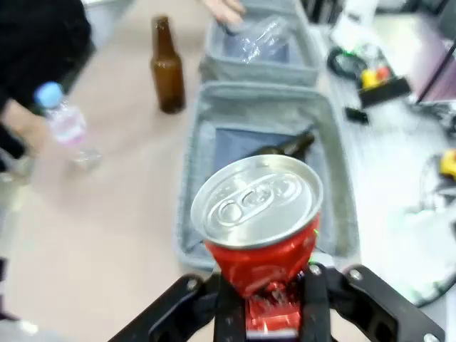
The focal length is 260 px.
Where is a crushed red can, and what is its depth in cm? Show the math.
Pixel: (255, 210)
Opposite edges: (210, 252), (322, 186)
Apparent size = sqrt((322 - 210)^2 + (252 - 186)^2) = 130 px
Physical size: about 4.8 cm
Depth = focal length * physical size / apparent size = 260 * 4.8 / 130 = 9.6 cm
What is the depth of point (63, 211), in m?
0.369
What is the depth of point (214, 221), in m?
0.093
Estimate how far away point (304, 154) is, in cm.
41.5
